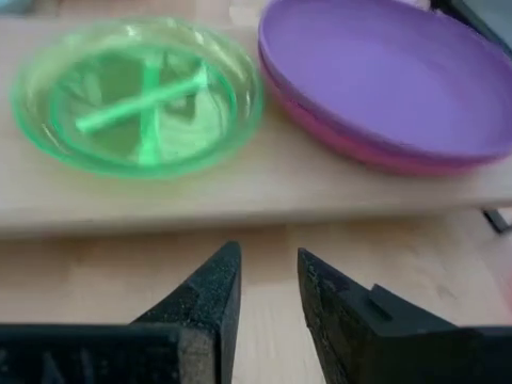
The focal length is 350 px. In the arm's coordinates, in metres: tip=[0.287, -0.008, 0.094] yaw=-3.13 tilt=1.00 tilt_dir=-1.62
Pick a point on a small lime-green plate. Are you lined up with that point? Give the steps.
Small lime-green plate: at (138, 95)
Spot straight below the gripper: (241, 314)
Offset right in the image ≈ -0.069 m
Offset up in the image ≈ 0.144 m
Image right, in the arm's axes = (cos(yaw), sin(yaw)) = (cos(-3.13), sin(-3.13)) = (-1.000, -0.012)
Image up, in the arm's axes = (-sin(yaw), cos(yaw)) = (0.012, -1.000)
Move = offset right · image right + offset up · image up = -0.069 · (-1.000, -0.012) + 0.144 · (0.012, -1.000) = (0.071, -0.143) m
New position = tip + move = (0.287, -0.008) + (0.071, -0.143) = (0.358, -0.151) m
Distance to move = √(0.071² + (-0.143)²) = 0.160 m
Lined up (within 0.02 m)? 0.160 ≥ 0.02, so no
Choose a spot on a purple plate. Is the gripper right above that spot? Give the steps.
Purple plate: at (392, 70)
Spot straight below the gripper: (241, 314)
Offset right in the image ≈ 0.121 m
Offset up in the image ≈ 0.193 m
Image right, in the arm's axes = (cos(yaw), sin(yaw)) = (cos(-3.13), sin(-3.13)) = (-1.000, -0.012)
Image up, in the arm's axes = (-sin(yaw), cos(yaw)) = (0.012, -1.000)
Move = offset right · image right + offset up · image up = 0.121 · (-1.000, -0.012) + 0.193 · (0.012, -1.000) = (-0.119, -0.194) m
New position = tip + move = (0.287, -0.008) + (-0.119, -0.194) = (0.168, -0.202) m
Distance to move = √((-0.119)² + (-0.194)²) = 0.228 m
Lined up (within 0.02 m)? 0.228 ≥ 0.02, so no
